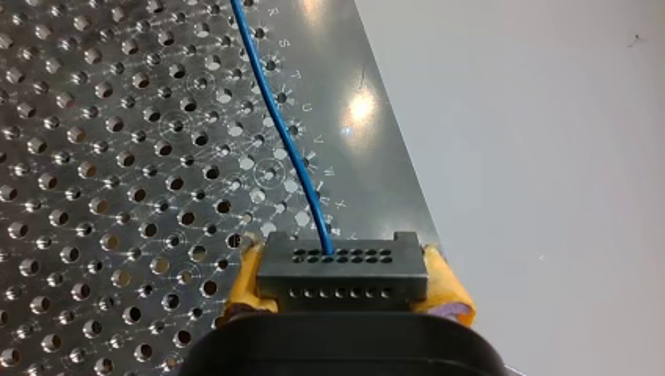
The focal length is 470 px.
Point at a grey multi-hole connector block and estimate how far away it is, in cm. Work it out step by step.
Location: (370, 278)
Edges: (259, 271), (425, 271)
Size in the image = 425 − 259 = 166 px
True size ≈ 4.1 cm
Distance = focal length × true size ÷ size in the image = 470 × 4.1 ÷ 166 = 11.6 cm
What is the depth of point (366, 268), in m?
0.118
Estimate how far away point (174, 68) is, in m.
0.267
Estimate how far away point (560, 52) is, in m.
0.324
